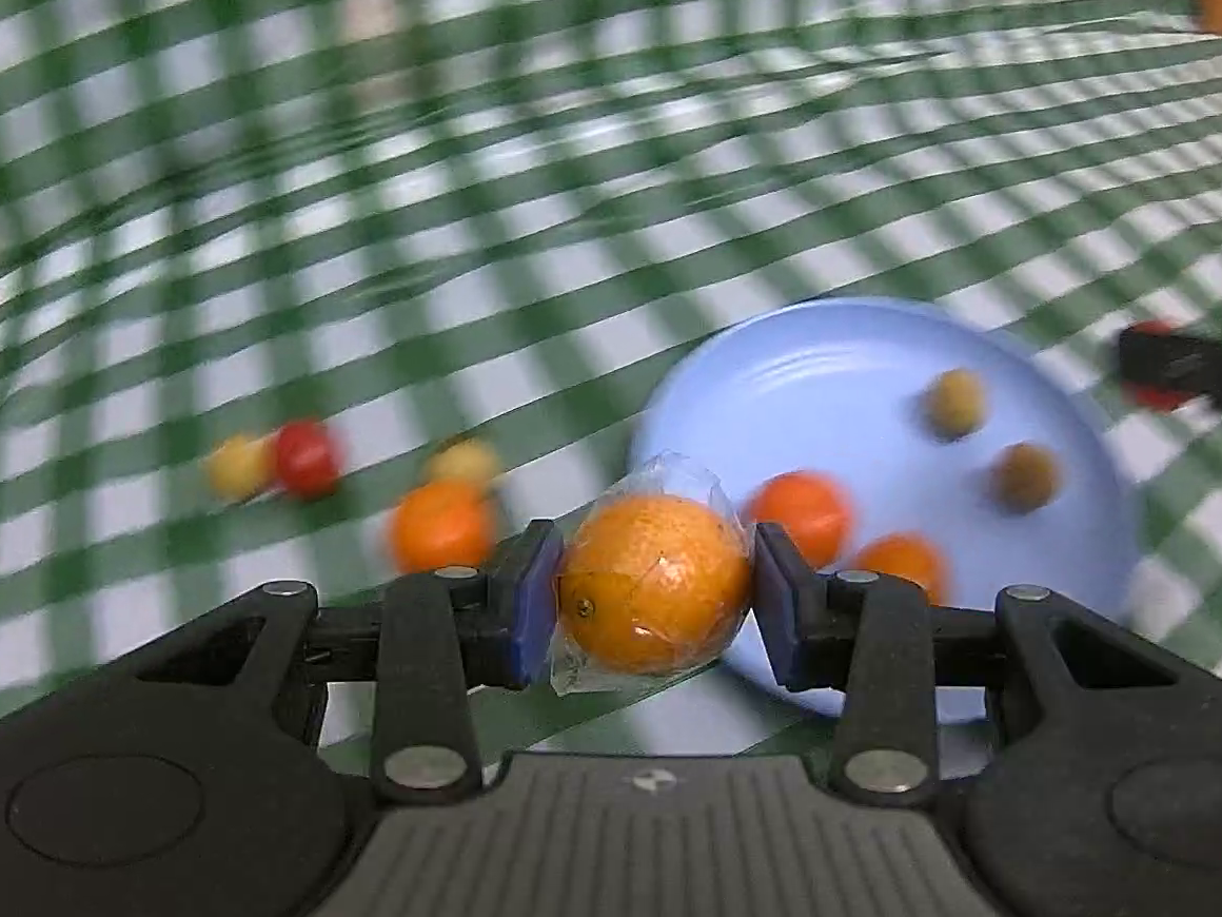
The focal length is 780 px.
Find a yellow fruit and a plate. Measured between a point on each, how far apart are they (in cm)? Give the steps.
Yellow fruit: pixel (655, 576), depth ≈ 12.5 cm
Plate: pixel (807, 385), depth ≈ 34.4 cm
Gap in the image plane ≈ 6.9 cm
Depth gap = 34.4 - 12.5 = 21.9 cm
Total distance = √(gap in the image plane² + depth gap²) = √(6.9² + 21.9²) = 23.0 cm
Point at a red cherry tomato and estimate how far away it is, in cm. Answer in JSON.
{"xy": [303, 452], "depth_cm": 29.1}
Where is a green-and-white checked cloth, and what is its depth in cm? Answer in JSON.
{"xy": [386, 42], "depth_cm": 47.3}
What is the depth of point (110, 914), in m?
0.034
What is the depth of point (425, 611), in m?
0.088
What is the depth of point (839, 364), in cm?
35.2
